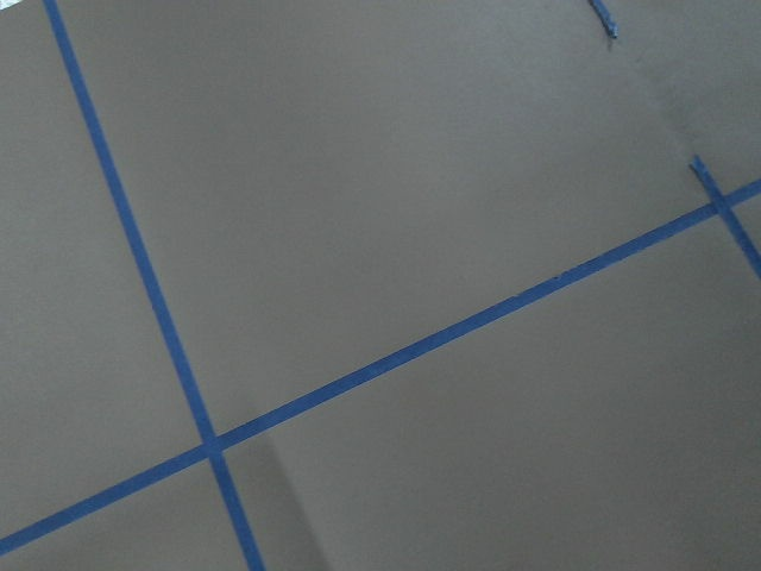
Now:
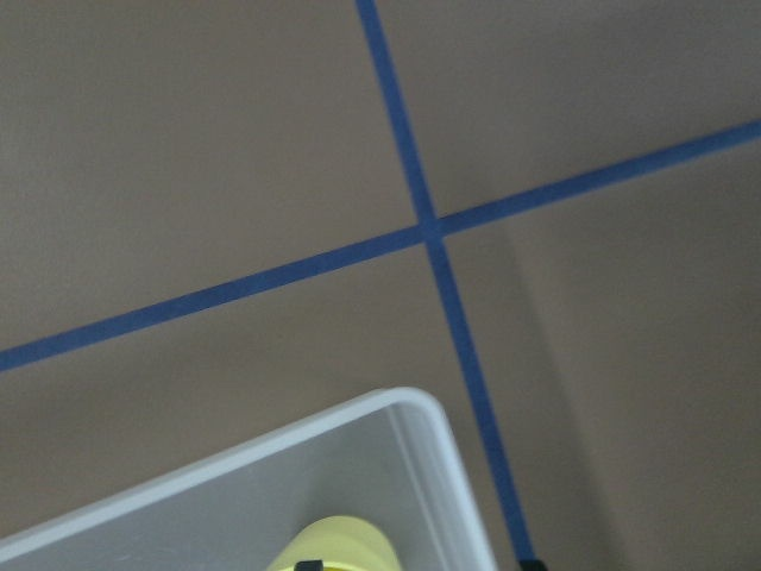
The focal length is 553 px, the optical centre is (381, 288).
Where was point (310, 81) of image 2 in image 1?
[114, 347]
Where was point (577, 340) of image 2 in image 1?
[332, 519]
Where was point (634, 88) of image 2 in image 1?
[356, 313]
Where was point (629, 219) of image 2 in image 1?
[363, 415]
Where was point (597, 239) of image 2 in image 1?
[340, 435]
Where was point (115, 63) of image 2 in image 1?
out of view
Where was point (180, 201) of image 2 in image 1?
[23, 454]
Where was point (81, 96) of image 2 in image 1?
out of view
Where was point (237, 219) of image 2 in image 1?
[65, 461]
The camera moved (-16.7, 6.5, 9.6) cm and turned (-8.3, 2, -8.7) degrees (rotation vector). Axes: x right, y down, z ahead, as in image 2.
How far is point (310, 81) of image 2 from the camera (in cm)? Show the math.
Same point in image 1: (114, 347)
Lens distortion: small
With the camera's turn undone = (114, 347) rotated by (8.3, -2, 8.7) degrees = (90, 224)
Parallax in x = 90 - 310 = -220 px
Pixels from centre = 90 - 381 = -291 px
Depth = (focal length × move right - pixels from centre × move ahead) / parallax = (553 × (-16.7) - (-291) × 9.6) / (-220) = (-9235.1 - (-2793.6)) / (-220) = -6441.5 / (-220) = 29.3 cm
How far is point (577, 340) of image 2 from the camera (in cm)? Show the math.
Same point in image 1: (332, 519)
Lens distortion: small
With the camera's turn undone = (332, 519) rotated by (8.3, -2, 8.7) degrees = (288, 420)
Parallax in x = 288 - 577 = -289 px
Pixels from centre = 288 - 381 = -93 px
Depth = (focal length × move right - pixels from centre × move ahead) / parallax = (553 × (-16.7) - (-93) × 9.6) / (-289) = (-9235.1 - (-892.8)) / (-289) = -8342.3 / (-289) = 28.9 cm
